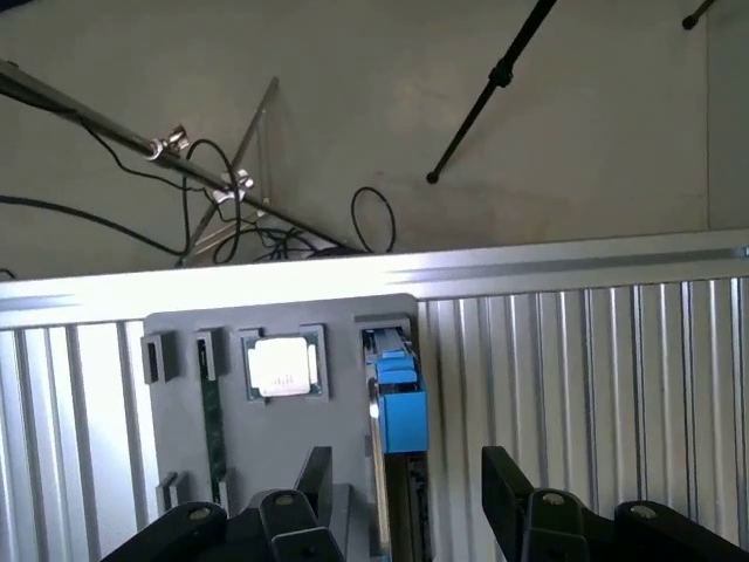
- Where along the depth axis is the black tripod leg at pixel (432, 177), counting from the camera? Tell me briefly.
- About 116.6 cm from the camera.
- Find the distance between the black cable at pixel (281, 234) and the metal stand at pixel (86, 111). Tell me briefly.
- My estimate is 74.3 cm.
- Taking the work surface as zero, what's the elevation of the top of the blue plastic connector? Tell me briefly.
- Its top is 16.6 cm up.
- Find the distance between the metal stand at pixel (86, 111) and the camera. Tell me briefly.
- 38.4 cm, roughly.
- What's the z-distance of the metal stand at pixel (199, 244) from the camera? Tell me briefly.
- I'd estimate 105.5 cm.
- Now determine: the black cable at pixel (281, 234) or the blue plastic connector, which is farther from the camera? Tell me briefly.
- The black cable is farther.
